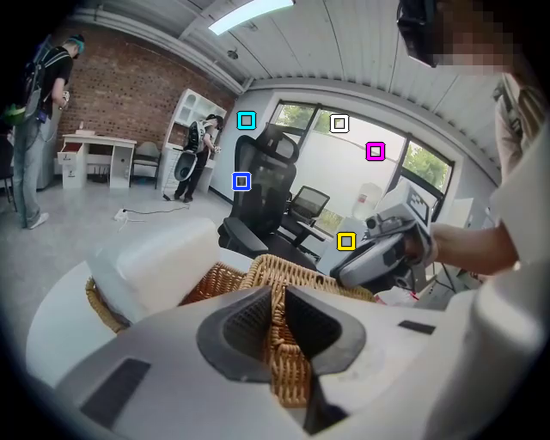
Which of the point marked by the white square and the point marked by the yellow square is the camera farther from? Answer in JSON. {"value": "point marked by the white square"}
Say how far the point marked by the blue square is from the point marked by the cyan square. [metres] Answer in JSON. {"value_m": 2.82}
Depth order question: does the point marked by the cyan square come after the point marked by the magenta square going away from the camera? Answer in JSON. {"value": true}
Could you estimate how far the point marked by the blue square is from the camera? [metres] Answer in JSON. {"value_m": 0.70}
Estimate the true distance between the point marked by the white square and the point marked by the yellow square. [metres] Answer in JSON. {"value_m": 2.17}
